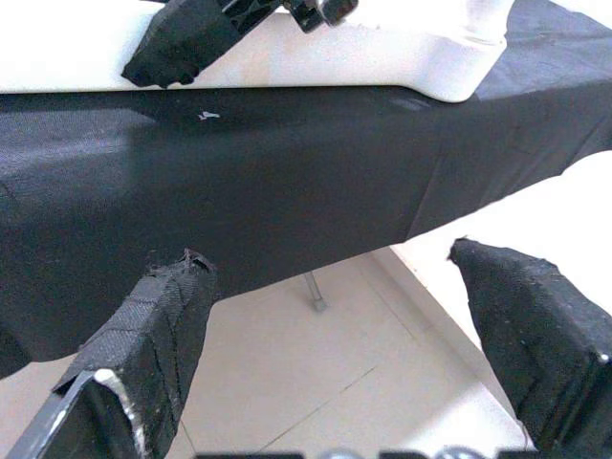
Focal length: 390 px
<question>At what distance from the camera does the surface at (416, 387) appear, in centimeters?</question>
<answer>Roughly 93.0 cm.</answer>
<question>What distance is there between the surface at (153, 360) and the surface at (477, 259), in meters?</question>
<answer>Roughly 0.075 m.</answer>
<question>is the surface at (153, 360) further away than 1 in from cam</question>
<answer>Yes.</answer>
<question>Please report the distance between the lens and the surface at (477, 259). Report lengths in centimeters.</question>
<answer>Roughly 9.5 cm.</answer>
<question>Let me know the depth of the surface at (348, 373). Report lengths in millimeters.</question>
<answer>Roughly 894 mm.</answer>
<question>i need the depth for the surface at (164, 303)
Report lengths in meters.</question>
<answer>Roughly 0.074 m.</answer>
